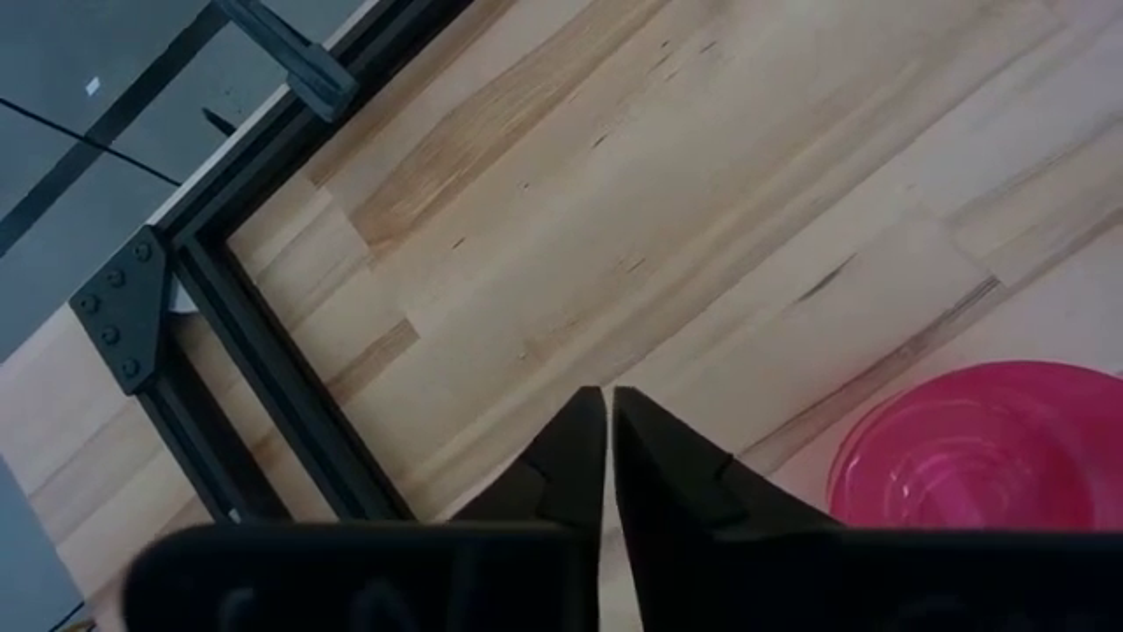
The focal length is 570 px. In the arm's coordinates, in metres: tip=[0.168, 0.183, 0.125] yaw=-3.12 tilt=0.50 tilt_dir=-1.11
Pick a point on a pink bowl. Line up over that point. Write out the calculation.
Pink bowl: at (983, 446)
Spot straight below the gripper: (664, 397)
Error right in the picture ≈ 0.122 m
Error up in the picture ≈ -0.019 m
Picture right, in the arm's axes = (cos(yaw), sin(yaw)) = (cos(-3.12), sin(-3.12)) = (-1.000, -0.022)
Picture up, in the arm's axes = (-sin(yaw), cos(yaw)) = (0.022, -1.000)
Move = error right × picture right + error up × picture up = 0.122 × (-1.000, -0.022) + (-0.019) × (0.022, -1.000) = (-0.122, 0.016) m
Target = tip + move = (0.168, 0.183) + (-0.122, 0.016) = (0.046, 0.199) m
Distance to move = √((-0.122)² + 0.016²) = 0.123 m
Already lined up (within 0.02 m)? 0.123 ≥ 0.02, so no
